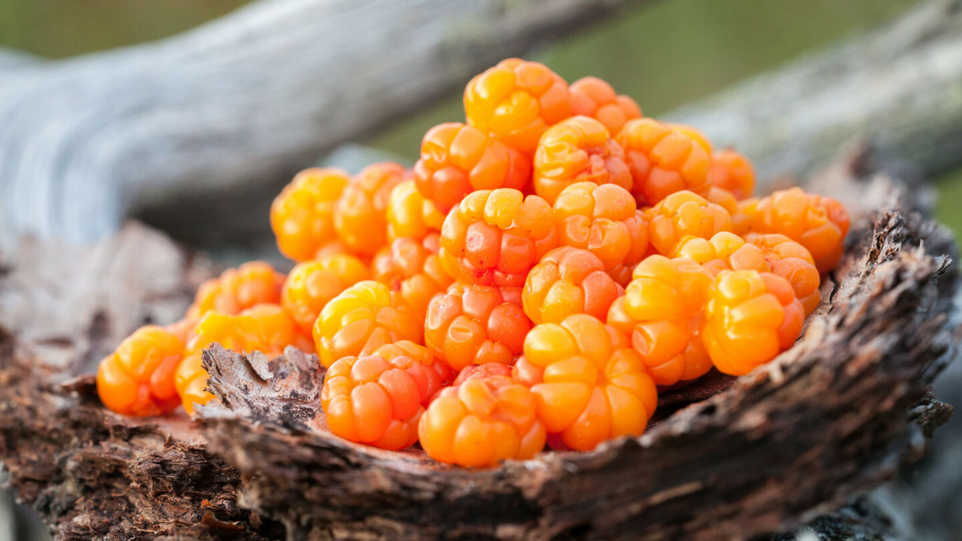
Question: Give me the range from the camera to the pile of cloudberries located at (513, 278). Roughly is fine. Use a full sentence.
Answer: Judging by eye, the pile of cloudberries located at (513, 278) is 0.15 m from the camera.

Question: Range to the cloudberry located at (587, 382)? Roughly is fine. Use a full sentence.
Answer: In this image, the depth of the cloudberry located at (587, 382) is roughly 0.13 m.

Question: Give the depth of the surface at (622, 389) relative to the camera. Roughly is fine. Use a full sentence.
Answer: The distance between the lens and the surface at (622, 389) is 0.13 m.

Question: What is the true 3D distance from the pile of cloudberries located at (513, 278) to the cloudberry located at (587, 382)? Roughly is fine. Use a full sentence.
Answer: The pile of cloudberries located at (513, 278) and the cloudberry located at (587, 382) sit about 0.02 m from each other.

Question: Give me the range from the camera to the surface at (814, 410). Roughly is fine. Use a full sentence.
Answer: The surface at (814, 410) is at a depth of 0.12 m.

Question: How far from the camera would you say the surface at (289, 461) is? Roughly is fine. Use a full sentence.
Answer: Judging by eye, the surface at (289, 461) is 0.12 m from the camera.

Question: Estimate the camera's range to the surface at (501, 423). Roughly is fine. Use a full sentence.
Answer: The z-distance from the camera to the surface at (501, 423) is 0.13 m.

